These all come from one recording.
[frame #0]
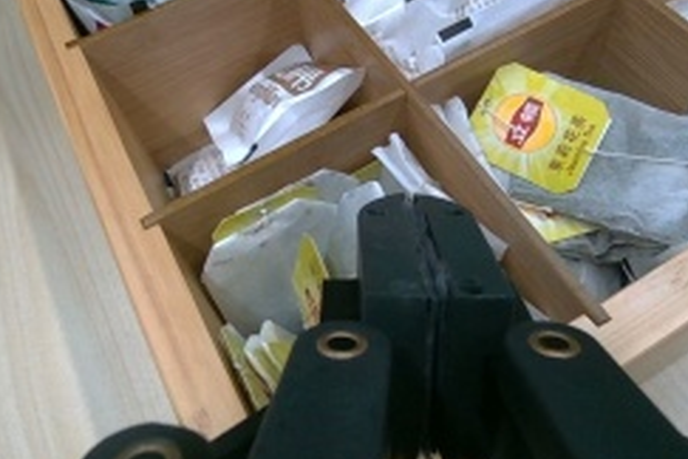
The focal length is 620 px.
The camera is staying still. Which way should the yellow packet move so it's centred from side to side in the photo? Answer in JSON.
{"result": "left"}
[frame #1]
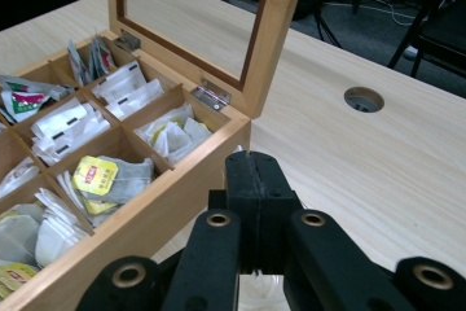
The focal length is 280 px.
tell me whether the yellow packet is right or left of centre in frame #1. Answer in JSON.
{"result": "left"}
